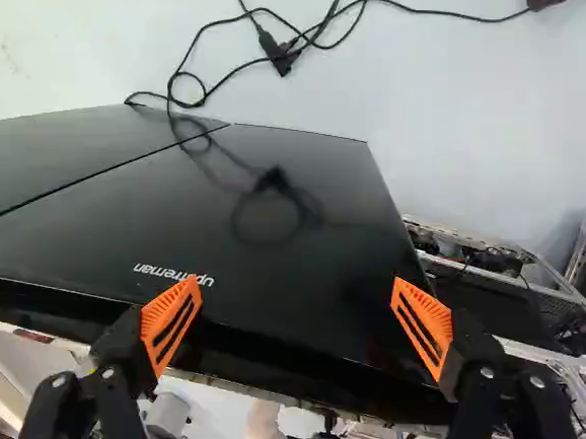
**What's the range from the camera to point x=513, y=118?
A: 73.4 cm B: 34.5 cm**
A

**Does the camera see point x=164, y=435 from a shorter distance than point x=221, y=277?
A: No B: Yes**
A

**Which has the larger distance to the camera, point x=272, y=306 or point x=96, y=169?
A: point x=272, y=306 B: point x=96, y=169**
B

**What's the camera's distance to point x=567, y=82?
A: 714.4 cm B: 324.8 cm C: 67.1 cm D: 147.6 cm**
C

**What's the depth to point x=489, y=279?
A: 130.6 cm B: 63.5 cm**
B

